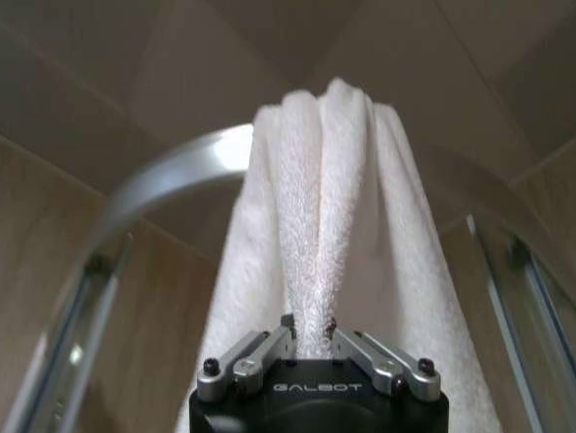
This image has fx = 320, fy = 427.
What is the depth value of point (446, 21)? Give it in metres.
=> about 0.649m
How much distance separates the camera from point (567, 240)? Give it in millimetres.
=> about 763mm
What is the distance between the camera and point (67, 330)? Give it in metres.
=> about 0.458m
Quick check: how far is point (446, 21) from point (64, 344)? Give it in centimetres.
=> about 79.5cm
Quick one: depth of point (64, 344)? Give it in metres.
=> about 0.446m
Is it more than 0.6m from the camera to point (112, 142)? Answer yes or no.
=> yes
